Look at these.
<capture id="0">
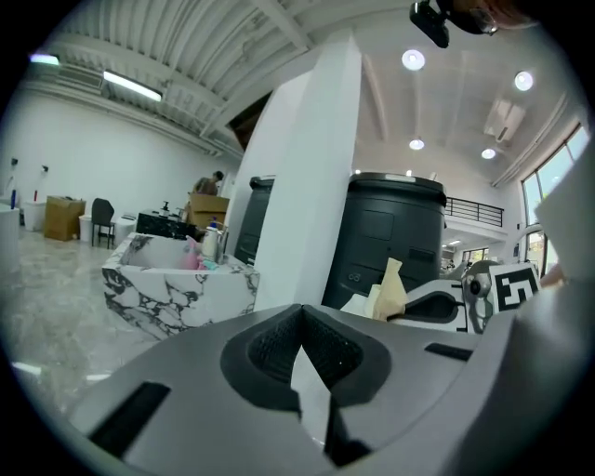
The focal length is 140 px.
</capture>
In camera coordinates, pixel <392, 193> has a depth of 55.9cm.
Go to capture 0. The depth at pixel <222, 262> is 56.8cm.
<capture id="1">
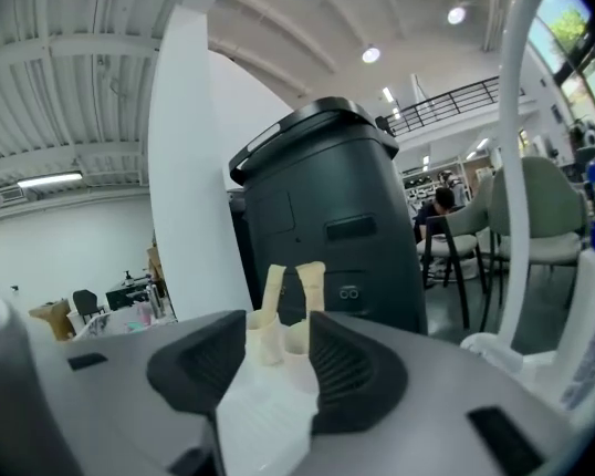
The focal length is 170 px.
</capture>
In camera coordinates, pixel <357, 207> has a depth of 38.2cm.
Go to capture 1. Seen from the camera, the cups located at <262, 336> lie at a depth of 28.8cm.
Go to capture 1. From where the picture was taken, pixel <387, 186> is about 37.4cm away.
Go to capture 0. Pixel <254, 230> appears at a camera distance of 94.1cm.
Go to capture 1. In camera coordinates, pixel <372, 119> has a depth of 38.4cm.
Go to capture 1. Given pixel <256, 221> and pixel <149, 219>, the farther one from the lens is pixel <149, 219>.
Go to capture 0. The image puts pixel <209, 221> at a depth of 132.1cm.
